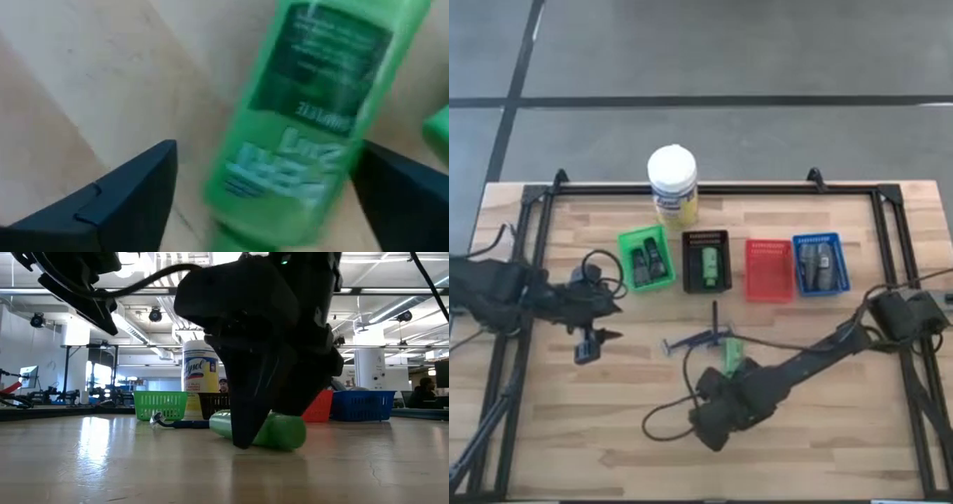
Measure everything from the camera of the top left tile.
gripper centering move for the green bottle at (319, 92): Right 0.008 m and up 0.030 m
